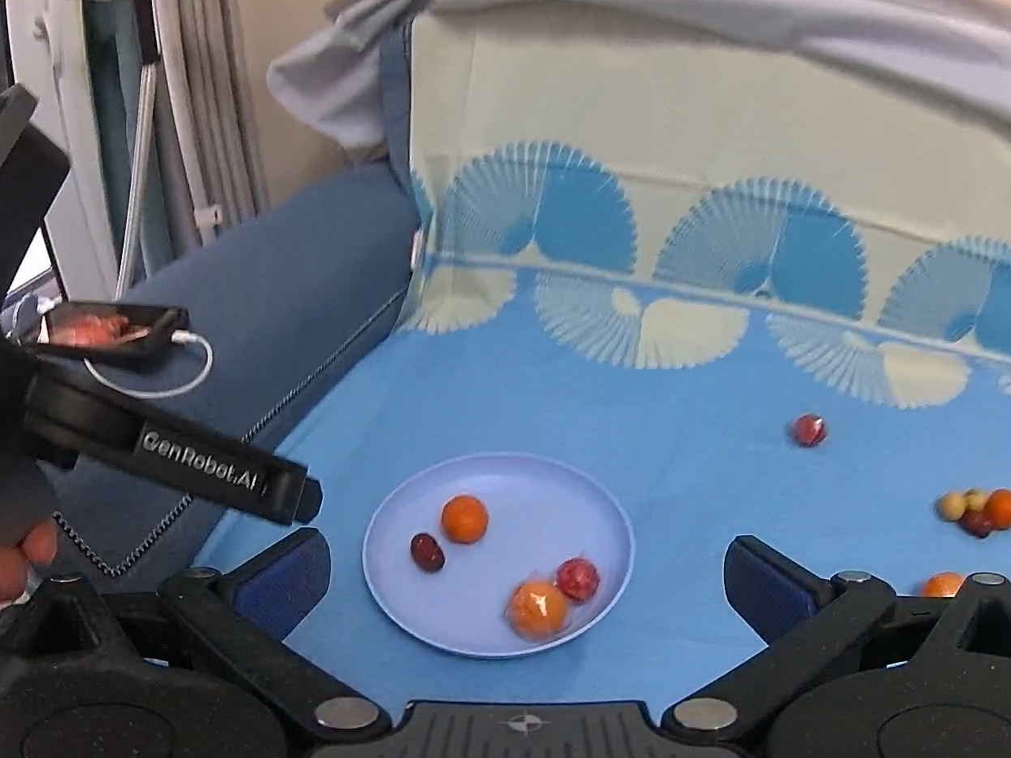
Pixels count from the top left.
Return the name of the smaller real object: the orange @ (539, 610) or the plate @ (548, 515).
A. the plate
B. the orange
Answer:
B. the orange
How do I get the dark red date @ (426, 555) to the location of the plate @ (548, 515)? Answer in camera directions: left/right, up/down, forward/back.
A. right by 9.1 cm, down by 2.2 cm and forward by 4.6 cm
B. left by 9.1 cm, up by 2.2 cm and forward by 4.6 cm
C. left by 9.1 cm, down by 2.2 cm and forward by 4.6 cm
D. right by 9.1 cm, up by 2.2 cm and forward by 4.6 cm
Answer:
D. right by 9.1 cm, up by 2.2 cm and forward by 4.6 cm
